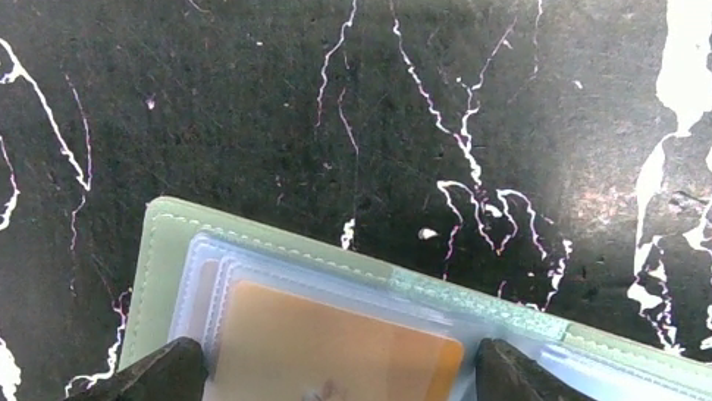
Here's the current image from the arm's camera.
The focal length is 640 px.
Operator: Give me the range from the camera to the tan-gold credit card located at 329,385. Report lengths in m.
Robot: It's roughly 0.151 metres from the lens.
